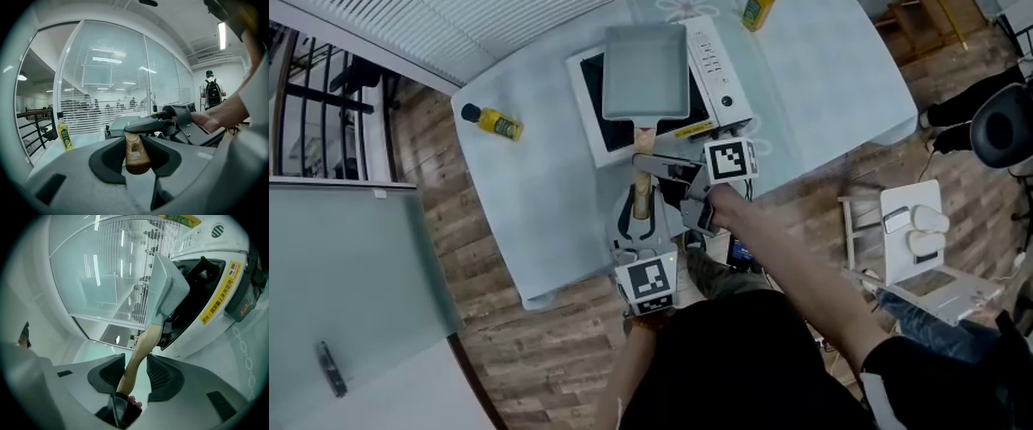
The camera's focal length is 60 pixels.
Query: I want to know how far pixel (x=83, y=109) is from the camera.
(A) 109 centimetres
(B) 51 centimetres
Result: (B)
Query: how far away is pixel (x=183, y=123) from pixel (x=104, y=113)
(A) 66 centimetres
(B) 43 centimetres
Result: (A)
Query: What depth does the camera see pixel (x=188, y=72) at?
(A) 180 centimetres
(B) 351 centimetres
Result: (A)
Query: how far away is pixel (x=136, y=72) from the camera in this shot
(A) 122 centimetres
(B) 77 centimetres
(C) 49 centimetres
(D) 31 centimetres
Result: (B)
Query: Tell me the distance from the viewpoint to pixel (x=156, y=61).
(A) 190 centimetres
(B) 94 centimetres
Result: (B)
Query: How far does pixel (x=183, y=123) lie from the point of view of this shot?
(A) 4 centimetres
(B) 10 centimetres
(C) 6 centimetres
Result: (B)
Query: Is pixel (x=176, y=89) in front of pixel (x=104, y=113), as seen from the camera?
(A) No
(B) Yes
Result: (A)
